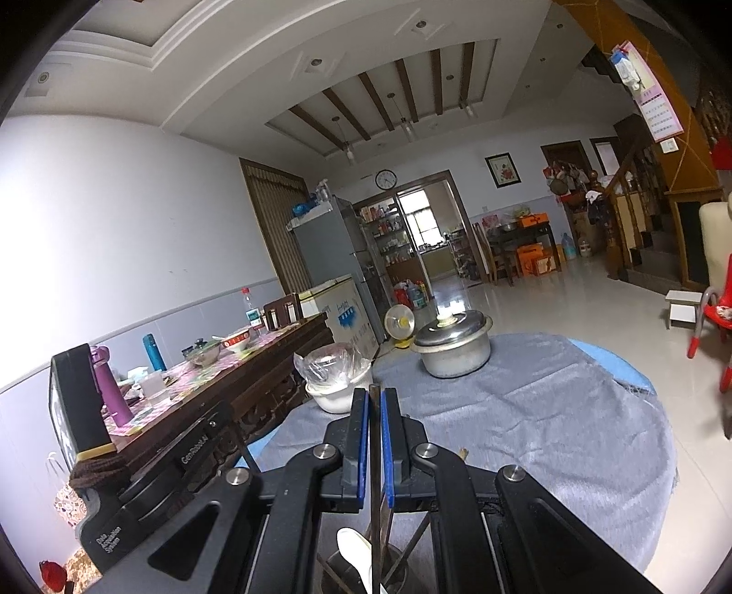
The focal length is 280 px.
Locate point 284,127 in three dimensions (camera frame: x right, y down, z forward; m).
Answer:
(-0.983, -2.227, 2.531)

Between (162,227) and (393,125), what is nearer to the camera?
(162,227)

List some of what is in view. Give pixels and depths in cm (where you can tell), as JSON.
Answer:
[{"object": "dark chopstick", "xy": [375, 503]}, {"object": "red chair", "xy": [716, 315]}, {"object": "white spoon", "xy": [355, 555], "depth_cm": 18.1}, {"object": "dark utensil holder", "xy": [397, 564]}]

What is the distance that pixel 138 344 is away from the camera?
3.851ft

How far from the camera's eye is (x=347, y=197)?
4672 mm

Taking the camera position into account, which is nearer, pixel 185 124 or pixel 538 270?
pixel 185 124

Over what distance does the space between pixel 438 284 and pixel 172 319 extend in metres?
4.463

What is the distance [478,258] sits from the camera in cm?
448.5

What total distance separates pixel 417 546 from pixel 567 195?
536.5 cm

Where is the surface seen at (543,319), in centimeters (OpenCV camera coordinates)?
(153.4, -2.8, 216.4)

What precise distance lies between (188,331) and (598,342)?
271.5cm

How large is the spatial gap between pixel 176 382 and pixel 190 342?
0.922 m

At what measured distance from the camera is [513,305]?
2.822 metres

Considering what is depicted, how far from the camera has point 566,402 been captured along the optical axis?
0.387 metres

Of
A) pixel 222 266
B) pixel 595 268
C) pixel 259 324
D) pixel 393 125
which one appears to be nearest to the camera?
pixel 259 324

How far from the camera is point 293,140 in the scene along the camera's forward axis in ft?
9.258

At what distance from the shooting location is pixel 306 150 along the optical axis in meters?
3.227

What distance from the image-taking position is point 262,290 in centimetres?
245.1
